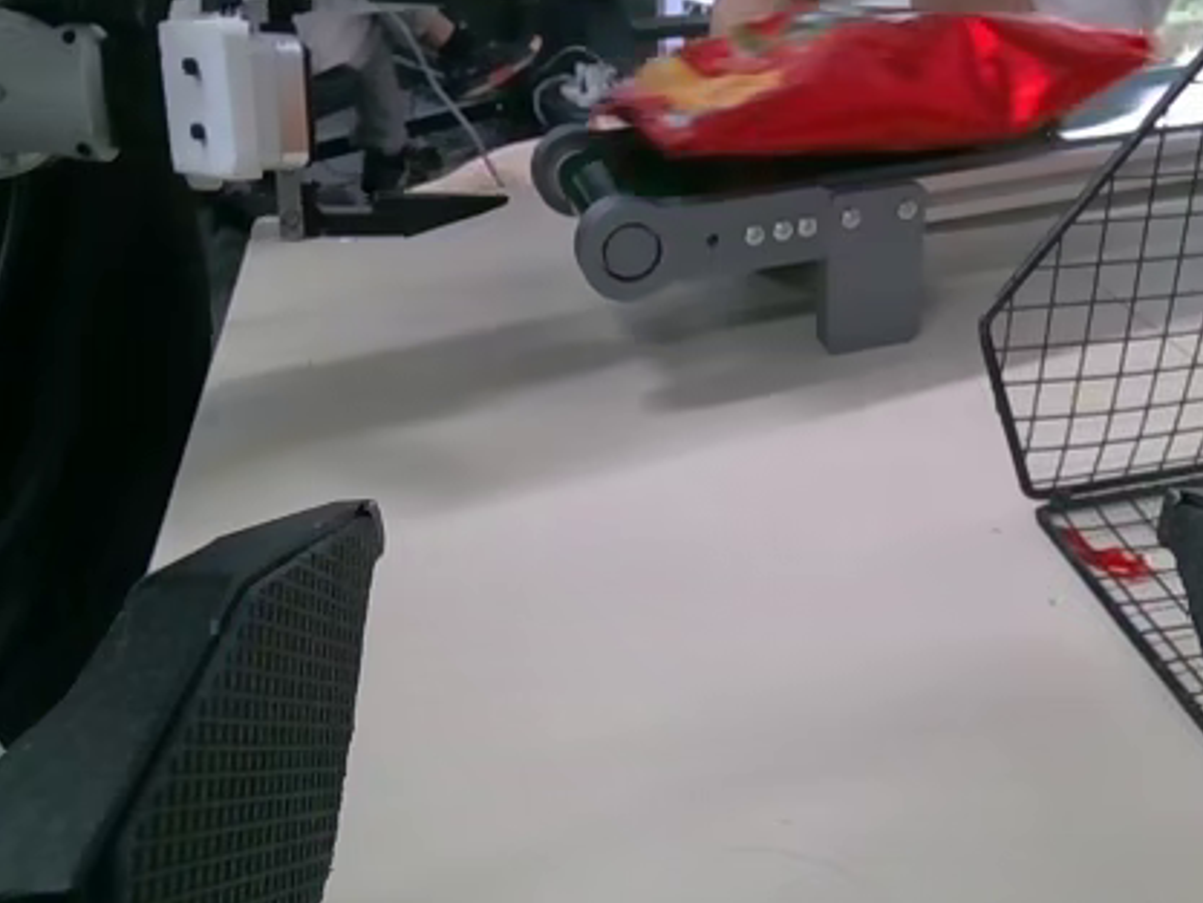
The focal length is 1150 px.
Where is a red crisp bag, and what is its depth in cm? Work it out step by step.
Position in the image: (812, 82)
Endpoints: (630, 82), (1115, 82)
Apparent size = 1115 − 630 = 485 px
Real size ≈ 19.9 cm
Depth = focal length × real size / apparent size = 1150 × 19.9 / 485 = 47.2 cm
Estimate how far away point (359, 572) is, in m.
0.09
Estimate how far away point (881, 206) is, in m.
0.45
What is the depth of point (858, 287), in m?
0.46
